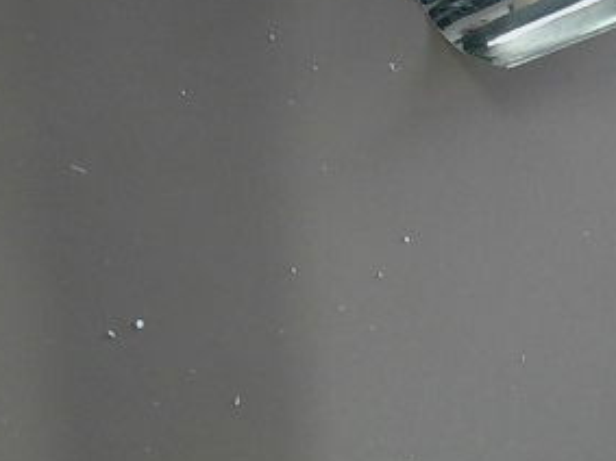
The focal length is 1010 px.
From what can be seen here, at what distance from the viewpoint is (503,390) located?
0.373 m

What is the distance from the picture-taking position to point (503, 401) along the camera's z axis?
0.374 meters

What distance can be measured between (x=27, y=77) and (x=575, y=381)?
229 millimetres

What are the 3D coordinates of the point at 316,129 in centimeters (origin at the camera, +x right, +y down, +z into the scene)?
(0.3, -3.7, 36.8)

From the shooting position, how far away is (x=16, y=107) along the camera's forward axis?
1.252ft

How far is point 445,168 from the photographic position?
14.34 inches

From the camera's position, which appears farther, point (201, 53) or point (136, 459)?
point (136, 459)

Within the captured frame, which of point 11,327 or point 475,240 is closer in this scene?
point 475,240

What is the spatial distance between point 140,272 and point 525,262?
5.59 inches

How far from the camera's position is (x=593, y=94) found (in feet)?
1.157

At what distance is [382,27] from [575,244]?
10.6 cm

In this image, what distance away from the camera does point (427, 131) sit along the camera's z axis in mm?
363

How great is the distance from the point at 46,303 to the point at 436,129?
0.157 metres

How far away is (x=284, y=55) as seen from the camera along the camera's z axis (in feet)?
1.201

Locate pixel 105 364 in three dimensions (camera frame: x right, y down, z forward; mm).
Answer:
(-74, 49, 392)

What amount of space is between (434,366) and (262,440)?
71 mm

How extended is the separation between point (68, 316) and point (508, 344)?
0.535 feet

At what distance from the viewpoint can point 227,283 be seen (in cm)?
38.1

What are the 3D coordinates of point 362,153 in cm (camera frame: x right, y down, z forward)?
(2.0, -2.8, 36.7)

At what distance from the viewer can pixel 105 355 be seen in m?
0.392

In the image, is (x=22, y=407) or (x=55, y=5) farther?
(x=22, y=407)
